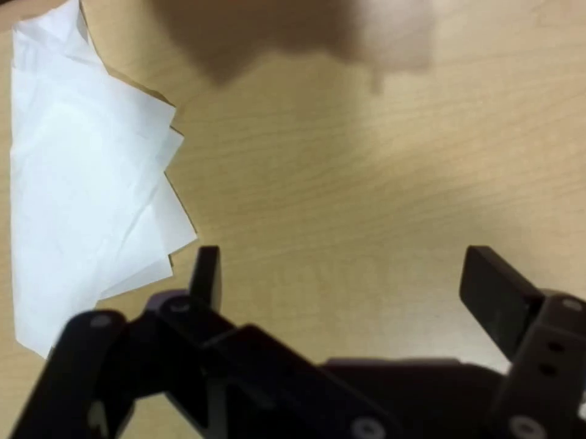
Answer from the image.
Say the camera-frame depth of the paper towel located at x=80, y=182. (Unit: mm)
About 343 mm.

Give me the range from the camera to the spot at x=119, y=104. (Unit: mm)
About 327 mm.

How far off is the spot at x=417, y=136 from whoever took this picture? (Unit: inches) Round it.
About 12 in.

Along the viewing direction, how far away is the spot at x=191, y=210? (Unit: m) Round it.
About 0.33 m.

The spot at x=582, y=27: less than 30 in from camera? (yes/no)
Yes.

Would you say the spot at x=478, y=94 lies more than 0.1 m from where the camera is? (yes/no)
Yes.

